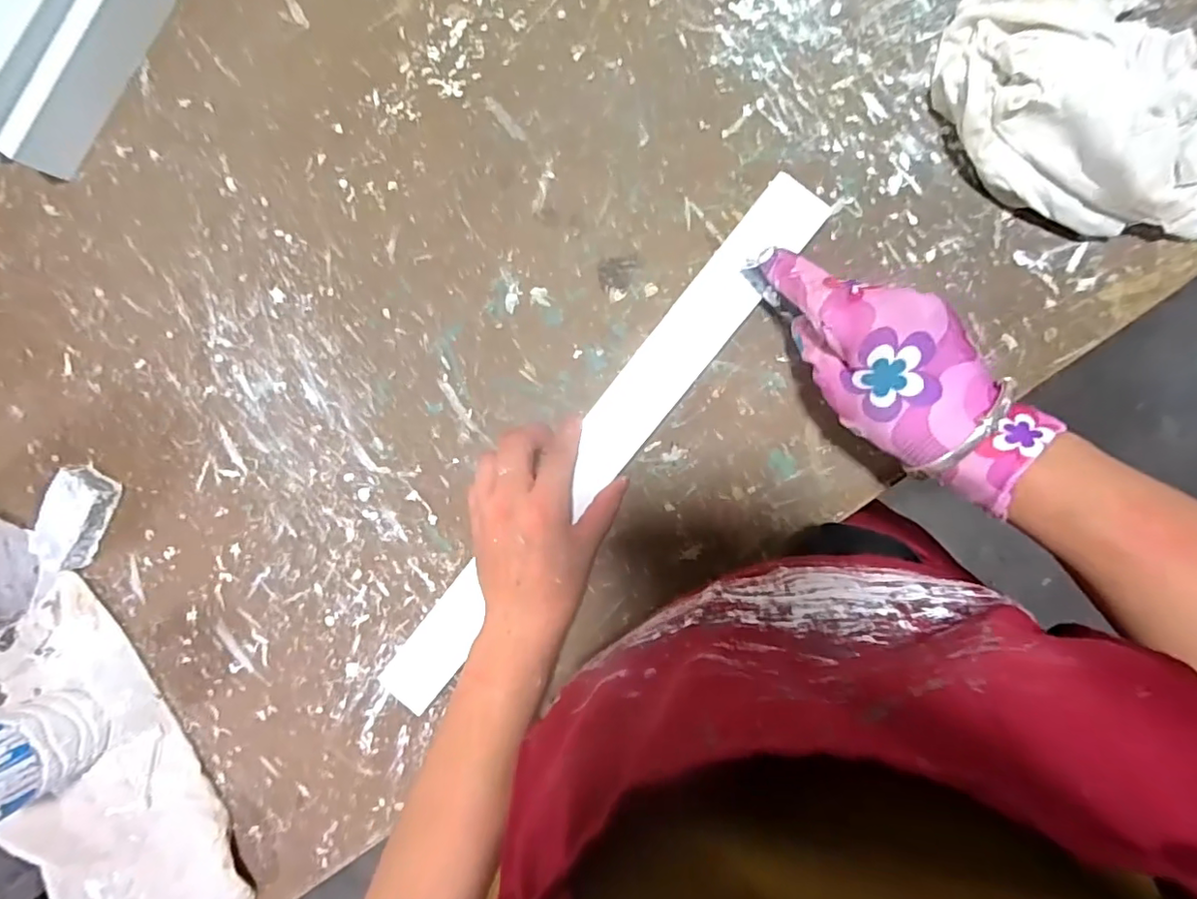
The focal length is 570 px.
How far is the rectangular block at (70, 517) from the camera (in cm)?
43.0
